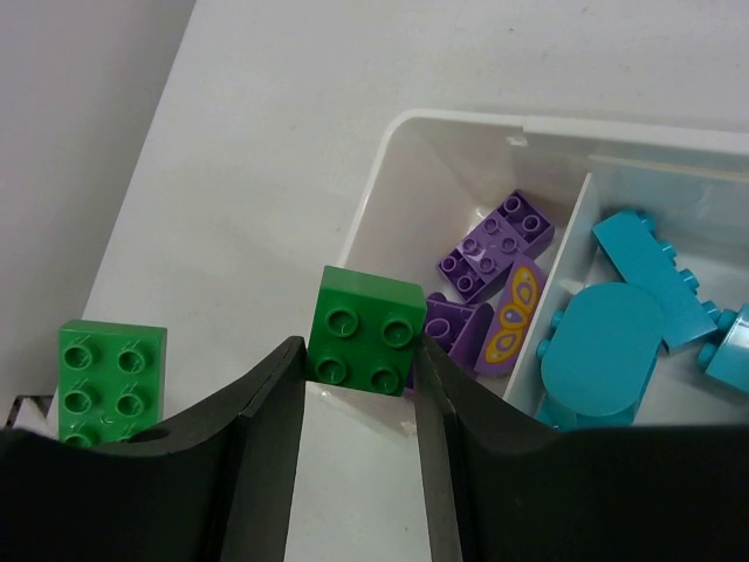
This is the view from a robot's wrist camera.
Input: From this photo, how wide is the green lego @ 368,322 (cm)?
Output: 3.0cm
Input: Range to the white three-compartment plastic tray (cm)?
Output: 25.2cm
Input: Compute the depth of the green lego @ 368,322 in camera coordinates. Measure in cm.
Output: 13.2cm
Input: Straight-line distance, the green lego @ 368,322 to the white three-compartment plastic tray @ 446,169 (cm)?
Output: 14.6cm
